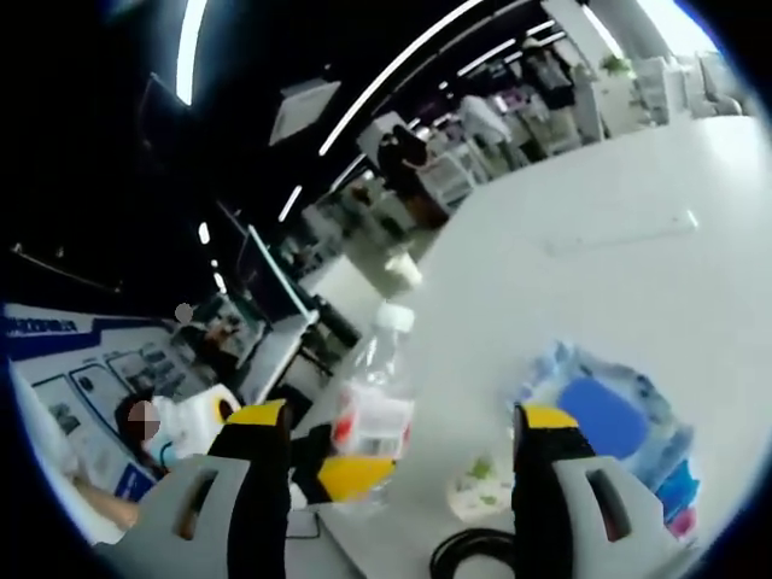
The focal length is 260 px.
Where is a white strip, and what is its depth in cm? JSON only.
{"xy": [381, 79], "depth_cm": 306.8}
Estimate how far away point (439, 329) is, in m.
0.472
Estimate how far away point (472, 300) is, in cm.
47.0
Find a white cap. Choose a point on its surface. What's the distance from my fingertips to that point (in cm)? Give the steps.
Where the fingertips would meet: at (419, 398), depth: about 12.8 cm
White cap: at (392, 316), depth: about 18.4 cm
Forward = object depth - fingertip depth = 18.4 - 12.8 = 5.6 cm
Right of the fingertips: about -1.5 cm
Down from the fingertips: about -3.9 cm
Total distance = sqrt(forward^2 + right^2 + down^2) = sqrt(5.6^2 + (-1.5)^2 + (-3.9)^2) = 7.0 cm
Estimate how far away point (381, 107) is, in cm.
386.5
